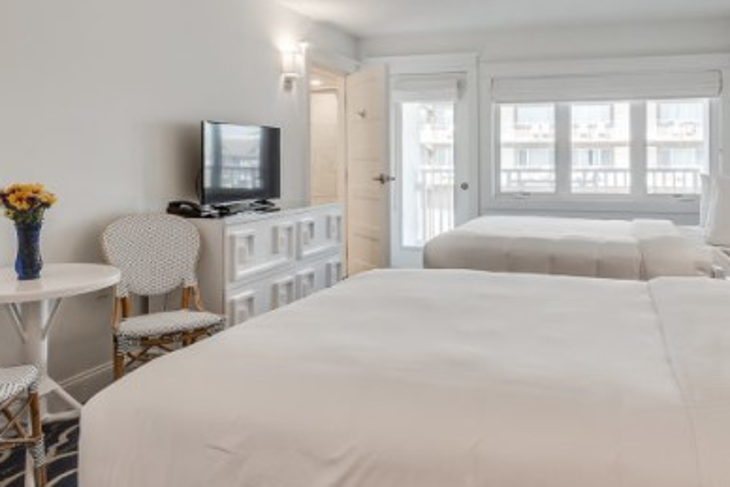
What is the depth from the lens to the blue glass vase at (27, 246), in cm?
260.7
